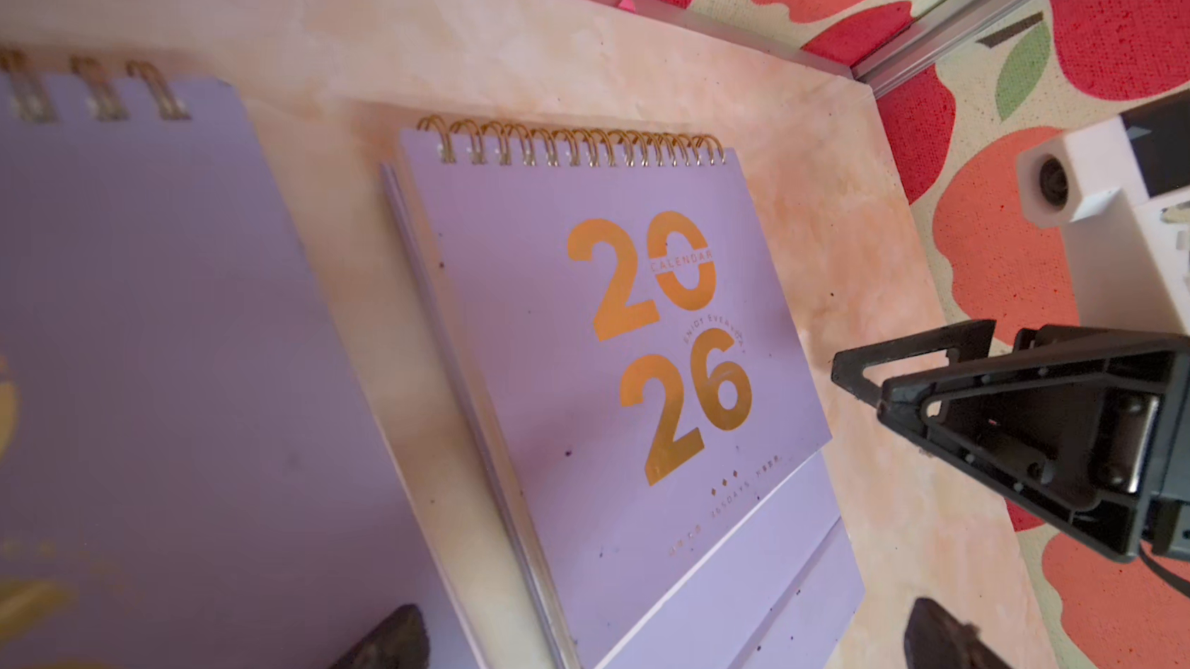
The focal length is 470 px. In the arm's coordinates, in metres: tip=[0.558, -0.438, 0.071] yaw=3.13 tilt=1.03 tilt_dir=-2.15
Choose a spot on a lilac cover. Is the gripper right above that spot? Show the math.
Lilac cover: at (627, 533)
Spot straight below the gripper: (569, 606)
Error right in the picture ≈ 0.018 m
Error up in the picture ≈ 0.015 m
Picture right, in the arm's axes = (cos(yaw), sin(yaw)) = (cos(3.13), sin(3.13)) = (-1.000, 0.012)
Picture up, in the arm's axes = (-sin(yaw), cos(yaw)) = (-0.012, -1.000)
Move = error right * picture right + error up * picture up = 0.018 * (-1.000, 0.012) + 0.015 * (-0.012, -1.000) = (-0.018, -0.015) m
Goal = tip + move = (0.558, -0.438) + (-0.018, -0.015) = (0.540, -0.453) m
Distance to move = sqrt((-0.018)^2 + (-0.015)^2) = 0.023 m
Lined up (within 0.02 m)? 0.023 >= 0.02, so no
